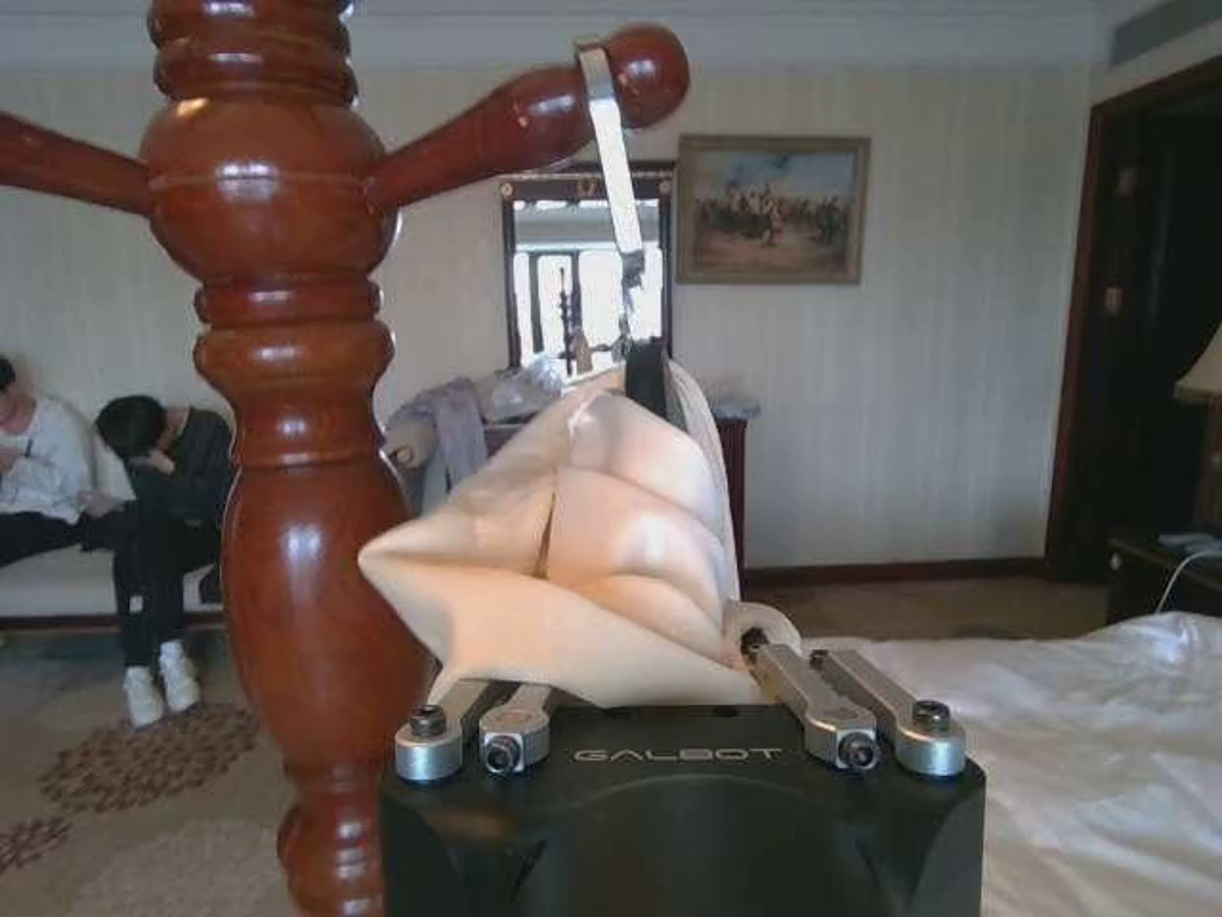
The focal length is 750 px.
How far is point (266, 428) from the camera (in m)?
0.28
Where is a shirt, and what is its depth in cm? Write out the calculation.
Location: (44, 482)
Opposite edges: (46, 398), (46, 514)
Size in pixels = 514 - 398 = 116 px
Physical size ≈ 48.8 cm
Distance = focal length · physical size / size in pixels = 750 · 48.8 / 116 = 315.5 cm
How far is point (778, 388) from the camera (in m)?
3.43
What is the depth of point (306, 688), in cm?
28.8
